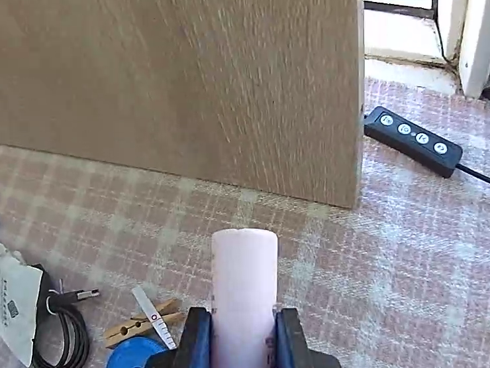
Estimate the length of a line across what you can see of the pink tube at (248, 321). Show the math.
True size ≈ 1.7 cm
Endpoints: (212, 321), (273, 321)
Apparent size = 273 - 212 = 61 px
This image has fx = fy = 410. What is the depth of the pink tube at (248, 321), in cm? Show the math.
Distance = focal length × true size / apparent size = 410 × 1.7 / 61 = 11.4 cm
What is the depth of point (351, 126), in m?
0.20
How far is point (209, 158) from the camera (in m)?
0.27
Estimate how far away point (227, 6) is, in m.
0.17
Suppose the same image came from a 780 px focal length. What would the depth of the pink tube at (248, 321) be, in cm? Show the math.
Distance = focal length × true size / apparent size = 780 × 1.7 / 61 = 21.7 cm
